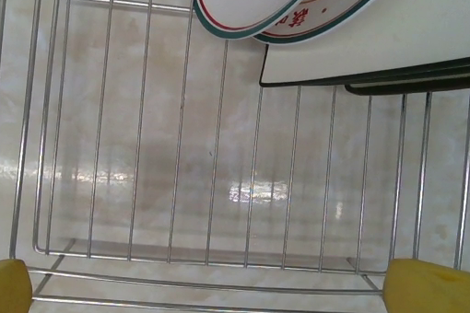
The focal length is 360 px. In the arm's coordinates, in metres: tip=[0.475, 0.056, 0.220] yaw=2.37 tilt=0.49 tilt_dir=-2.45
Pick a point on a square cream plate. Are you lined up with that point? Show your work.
Square cream plate: at (426, 17)
Where the gripper would land: (191, 193)
Error right in the image ~ 0.115 m
Error up in the image ~ 0.099 m
Image right, in the arm's axes = (cos(yaw), sin(yaw)) = (cos(2.37), sin(2.37)) = (-0.717, 0.697)
Image up, in the arm's axes = (-sin(yaw), cos(yaw)) = (-0.697, -0.717)
Move = error right * image right + error up * image up = 0.115 * (-0.717, 0.697) + 0.099 * (-0.697, -0.717) = (-0.151, 0.009) m
New position = tip + move = (0.475, 0.056) + (-0.151, 0.009) = (0.324, 0.065) m
Distance to move = sqrt((-0.151)**2 + 0.009**2) = 0.151 m
Lined up (within 0.02 m)? 0.151 >= 0.02, so no
